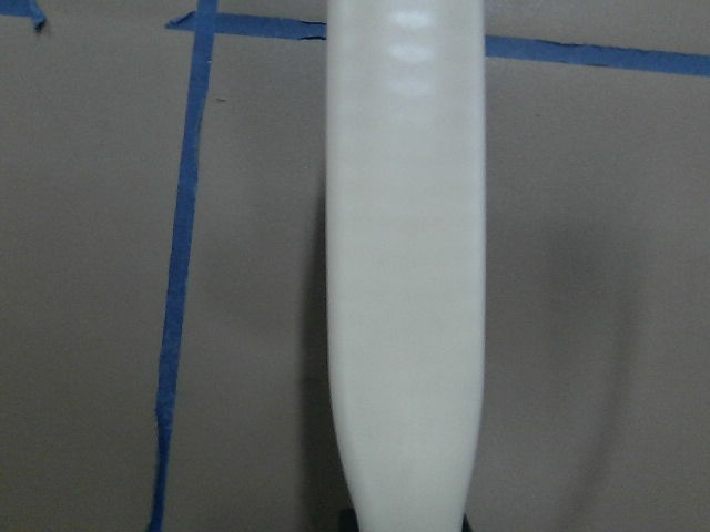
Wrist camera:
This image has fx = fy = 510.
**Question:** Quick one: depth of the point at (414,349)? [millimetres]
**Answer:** 119 millimetres

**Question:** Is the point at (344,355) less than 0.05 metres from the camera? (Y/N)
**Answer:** N

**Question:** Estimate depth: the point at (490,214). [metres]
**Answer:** 0.250 metres

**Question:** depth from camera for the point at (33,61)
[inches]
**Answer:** 10.2 inches

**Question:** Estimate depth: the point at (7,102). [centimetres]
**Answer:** 25.9 centimetres

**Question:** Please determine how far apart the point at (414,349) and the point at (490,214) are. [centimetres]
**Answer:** 14.8 centimetres

